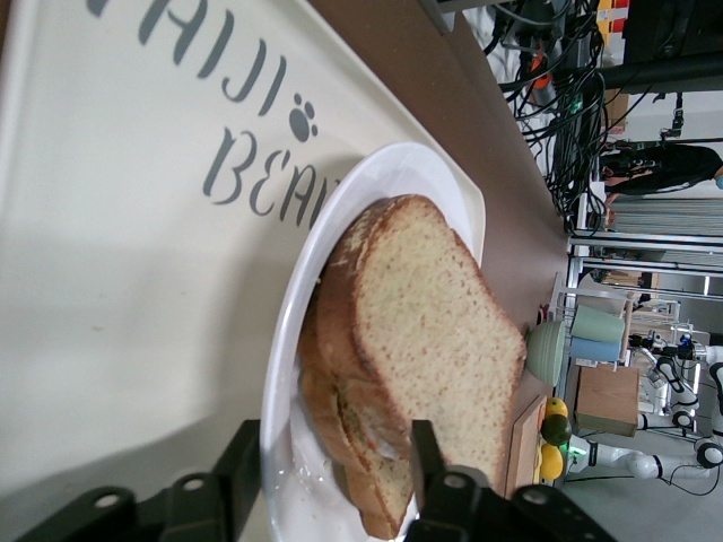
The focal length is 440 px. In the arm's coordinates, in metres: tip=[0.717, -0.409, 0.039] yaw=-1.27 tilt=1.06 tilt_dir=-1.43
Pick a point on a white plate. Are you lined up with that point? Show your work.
White plate: pixel (289, 373)
Where the gripper would land if lowered straight down: (258, 414)
Offset right in the picture ≈ -0.019 m (as if seen from straight overhead; perspective puts the point's pixel right of the landing spot)
Offset up in the picture ≈ 0.035 m
Picture right, in the arm's axes = (cos(yaw), sin(yaw)) = (cos(-1.27), sin(-1.27)) = (0.296, -0.955)
Picture up, in the arm's axes = (-sin(yaw), cos(yaw)) = (0.955, 0.296)
Move = offset right × picture right + offset up × picture up = -0.019 × (0.296, -0.955) + 0.035 × (0.955, 0.296) = (0.028, 0.029) m
Target = tip + move = (0.717, -0.409) + (0.028, 0.029) = (0.745, -0.380) m
Length of the move = √(0.028² + 0.029²) = 0.040 m
Lined up (within 0.02 m)? 0.040 ≥ 0.02, so no
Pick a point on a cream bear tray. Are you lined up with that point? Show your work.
Cream bear tray: pixel (113, 226)
Where the gripper would land if lowered straight down: (258, 414)
Offset right in the picture ≈ -0.049 m
Offset up in the picture ≈ 0.085 m
Picture right, in the arm's axes = (cos(yaw), sin(yaw)) = (cos(-1.27), sin(-1.27)) = (0.296, -0.955)
Picture up, in the arm's axes = (-sin(yaw), cos(yaw)) = (0.955, 0.296)
Move = offset right × picture right + offset up × picture up = -0.049 × (0.296, -0.955) + 0.085 × (0.955, 0.296) = (0.067, 0.072) m
Target = tip + move = (0.717, -0.409) + (0.067, 0.072) = (0.784, -0.337) m
Length of the move = √(0.067² + 0.072²) = 0.098 m
Lined up (within 0.02 m)? 0.098 ≥ 0.02, so no
